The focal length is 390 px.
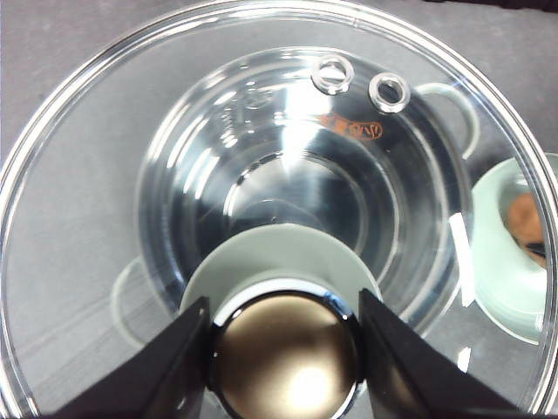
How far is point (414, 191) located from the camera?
0.34 metres

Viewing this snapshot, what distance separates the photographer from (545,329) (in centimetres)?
16.7

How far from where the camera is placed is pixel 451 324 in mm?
420

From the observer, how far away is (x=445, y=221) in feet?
1.01

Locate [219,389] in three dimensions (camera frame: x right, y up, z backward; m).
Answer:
(-0.014, -0.035, -0.077)

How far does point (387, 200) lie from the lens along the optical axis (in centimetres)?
37.5

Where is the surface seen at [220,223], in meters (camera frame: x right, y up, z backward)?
(-0.065, -0.013, -0.368)

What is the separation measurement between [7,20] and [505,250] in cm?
60.5

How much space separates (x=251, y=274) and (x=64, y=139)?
40.1 centimetres

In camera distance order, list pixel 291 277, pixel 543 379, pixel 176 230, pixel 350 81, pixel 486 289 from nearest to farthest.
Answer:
pixel 291 277 < pixel 543 379 < pixel 350 81 < pixel 176 230 < pixel 486 289

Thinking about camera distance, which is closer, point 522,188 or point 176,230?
point 176,230

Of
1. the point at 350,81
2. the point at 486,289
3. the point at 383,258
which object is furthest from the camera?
the point at 486,289

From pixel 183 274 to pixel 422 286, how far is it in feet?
0.58

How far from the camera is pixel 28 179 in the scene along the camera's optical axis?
15.8 cm

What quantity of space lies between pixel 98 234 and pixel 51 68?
19.1cm

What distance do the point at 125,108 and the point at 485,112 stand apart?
37.7 cm

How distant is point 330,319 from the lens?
0.283ft

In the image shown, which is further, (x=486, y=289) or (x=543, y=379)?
(x=486, y=289)

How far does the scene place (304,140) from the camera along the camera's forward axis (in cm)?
37.5

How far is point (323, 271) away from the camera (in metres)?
0.11

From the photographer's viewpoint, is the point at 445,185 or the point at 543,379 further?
the point at 445,185

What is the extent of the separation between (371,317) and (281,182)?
1.027 feet

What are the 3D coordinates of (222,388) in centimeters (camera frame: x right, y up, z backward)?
(-1.3, -3.5, -7.7)
